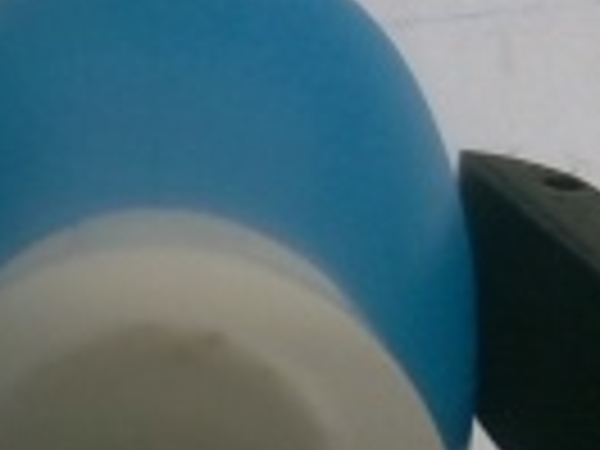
- Taking depth into account, what's the distance between the spot at pixel (229,320) and the spot at pixel (515,102)?
- around 20.4 cm
- Give me the range from the camera to the spot at pixel (538,138).
- around 26.3 cm
- Say which is more distant from the camera: the spot at pixel (229,320) or the spot at pixel (425,20).
- the spot at pixel (425,20)
- quick q: the spot at pixel (284,375) farther from cam than the spot at pixel (561,265)? Yes or no?
- no
- Quick one: depth of the spot at pixel (134,325)?
- around 6.6 cm
